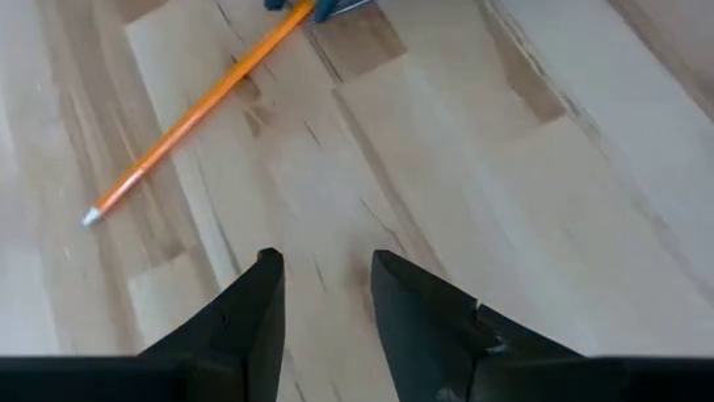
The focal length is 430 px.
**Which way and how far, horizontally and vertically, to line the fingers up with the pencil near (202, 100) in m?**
0.060 metres left, 0.027 metres up.

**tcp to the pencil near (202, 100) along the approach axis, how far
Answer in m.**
0.134 metres.

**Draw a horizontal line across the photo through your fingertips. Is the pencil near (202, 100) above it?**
Yes.

